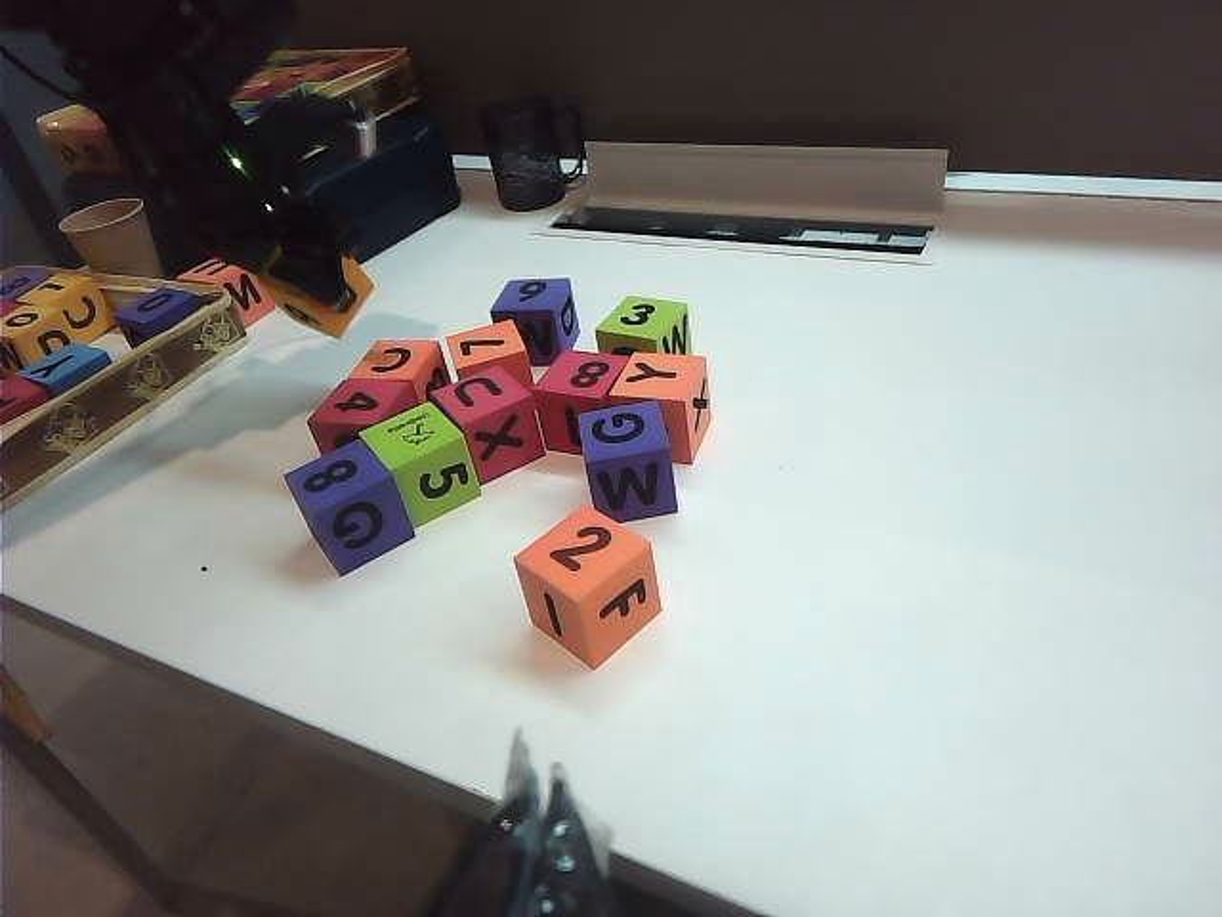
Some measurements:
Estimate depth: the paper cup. 81.0 cm
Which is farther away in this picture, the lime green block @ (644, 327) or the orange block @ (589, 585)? The lime green block
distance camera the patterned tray 68.0 cm
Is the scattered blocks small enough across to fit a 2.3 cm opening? No
